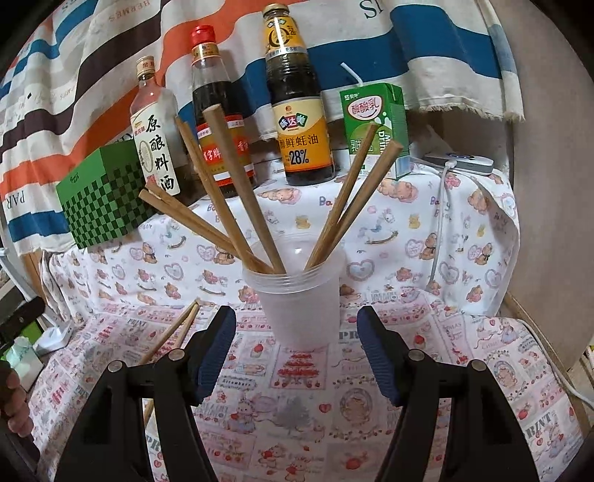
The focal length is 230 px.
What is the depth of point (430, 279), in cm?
27.3
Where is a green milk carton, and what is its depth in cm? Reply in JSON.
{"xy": [376, 102], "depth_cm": 19.2}
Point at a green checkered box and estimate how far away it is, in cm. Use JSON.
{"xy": [108, 181], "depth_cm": 21.4}
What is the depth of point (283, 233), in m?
0.26
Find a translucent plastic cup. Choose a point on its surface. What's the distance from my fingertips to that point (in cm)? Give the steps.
Where the fingertips would meet: at (299, 312), depth ≈ 12.9 cm
Translucent plastic cup: at (300, 303), depth ≈ 18.6 cm
Forward = object depth − fingertip depth = 18.6 − 12.9 = 5.7 cm
Right of the fingertips ≈ 0.1 cm
Down from the fingertips ≈ 0.8 cm
Distance = √(forward² + right² + down²) = √(5.7² + 0.1² + 0.8²) = 5.8 cm
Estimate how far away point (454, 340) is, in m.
0.18
